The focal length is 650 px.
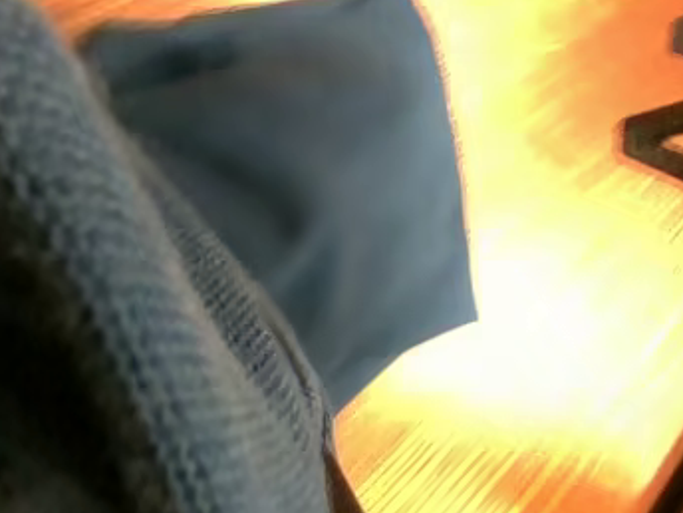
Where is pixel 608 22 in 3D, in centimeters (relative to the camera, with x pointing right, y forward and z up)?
(16.7, 42.5, 14.8)

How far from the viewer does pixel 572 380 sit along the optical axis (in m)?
0.428

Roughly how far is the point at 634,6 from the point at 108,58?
14.70 inches

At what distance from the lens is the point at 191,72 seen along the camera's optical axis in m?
0.221

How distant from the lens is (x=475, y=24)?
1.118 ft

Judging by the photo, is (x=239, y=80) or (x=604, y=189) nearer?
(x=239, y=80)

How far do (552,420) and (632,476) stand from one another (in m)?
0.121

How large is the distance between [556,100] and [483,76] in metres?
0.069

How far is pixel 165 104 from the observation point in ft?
0.706

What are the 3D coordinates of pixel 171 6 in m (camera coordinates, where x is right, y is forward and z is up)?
(-0.063, 0.229, 0.092)

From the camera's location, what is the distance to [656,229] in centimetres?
48.7

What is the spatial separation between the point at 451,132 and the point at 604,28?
169 mm

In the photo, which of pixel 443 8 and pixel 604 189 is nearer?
pixel 443 8

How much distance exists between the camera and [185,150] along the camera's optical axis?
217mm

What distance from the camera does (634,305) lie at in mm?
473

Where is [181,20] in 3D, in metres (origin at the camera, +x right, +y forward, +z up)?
(-0.058, 0.227, 0.086)

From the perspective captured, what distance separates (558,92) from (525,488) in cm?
23.5

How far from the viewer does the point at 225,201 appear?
0.224 metres

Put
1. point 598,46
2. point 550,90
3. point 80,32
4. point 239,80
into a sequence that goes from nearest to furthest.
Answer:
point 80,32, point 239,80, point 550,90, point 598,46

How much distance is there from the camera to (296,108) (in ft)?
0.775

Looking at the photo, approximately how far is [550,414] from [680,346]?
0.174 m

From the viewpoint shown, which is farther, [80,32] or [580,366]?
[580,366]

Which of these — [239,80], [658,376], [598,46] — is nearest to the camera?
[239,80]
